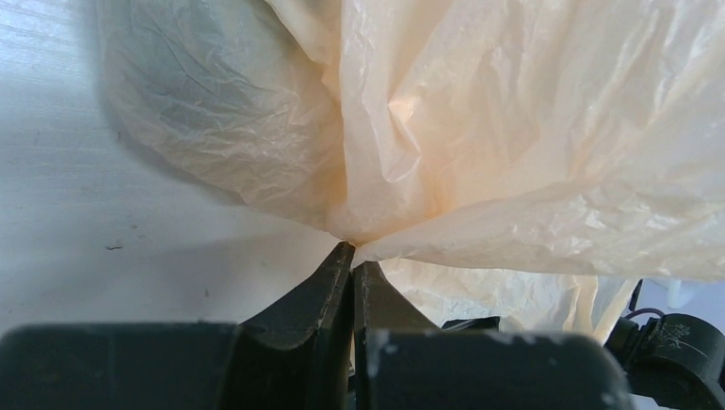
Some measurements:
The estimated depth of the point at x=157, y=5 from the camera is 12.5 centimeters.
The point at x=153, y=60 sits 12.9 centimeters from the camera.
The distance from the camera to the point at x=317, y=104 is 16.1 centimeters.
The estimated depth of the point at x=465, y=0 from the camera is 15.1 centimeters.
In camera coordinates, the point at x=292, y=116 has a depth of 15.8 centimeters.
